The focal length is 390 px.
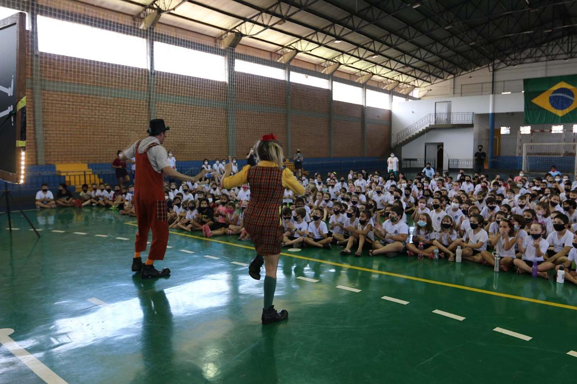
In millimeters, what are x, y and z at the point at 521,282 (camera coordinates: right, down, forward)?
(3708, 1433, 6219)

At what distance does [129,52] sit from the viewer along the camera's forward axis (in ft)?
59.9

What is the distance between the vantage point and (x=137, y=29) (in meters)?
18.2

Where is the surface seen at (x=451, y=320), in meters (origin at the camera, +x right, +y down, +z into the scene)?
(1.93, 1.52, 4.63)

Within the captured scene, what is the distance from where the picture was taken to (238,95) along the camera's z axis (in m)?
23.3

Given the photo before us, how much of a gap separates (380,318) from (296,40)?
74.4 ft

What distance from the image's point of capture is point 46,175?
15750 mm

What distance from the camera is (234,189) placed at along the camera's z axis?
15289mm

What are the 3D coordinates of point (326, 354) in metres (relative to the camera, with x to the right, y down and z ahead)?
(0.36, 1.56, 3.75)

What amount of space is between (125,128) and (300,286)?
1556 cm

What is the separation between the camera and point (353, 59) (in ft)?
97.8

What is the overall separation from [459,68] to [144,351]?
3899cm

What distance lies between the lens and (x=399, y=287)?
5852 mm

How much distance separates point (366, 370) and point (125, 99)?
18025 mm

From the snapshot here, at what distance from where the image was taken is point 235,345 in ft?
12.9

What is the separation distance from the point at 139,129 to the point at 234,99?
6257mm

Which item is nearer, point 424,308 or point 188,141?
point 424,308

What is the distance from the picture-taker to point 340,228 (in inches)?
347

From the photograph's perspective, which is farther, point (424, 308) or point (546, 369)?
point (424, 308)

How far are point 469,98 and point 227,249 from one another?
34222 millimetres

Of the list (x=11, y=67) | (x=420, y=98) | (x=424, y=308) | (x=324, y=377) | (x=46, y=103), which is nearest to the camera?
(x=324, y=377)

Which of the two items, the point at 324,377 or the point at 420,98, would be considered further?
the point at 420,98

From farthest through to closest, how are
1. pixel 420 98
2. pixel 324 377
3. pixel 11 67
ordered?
pixel 420 98
pixel 11 67
pixel 324 377
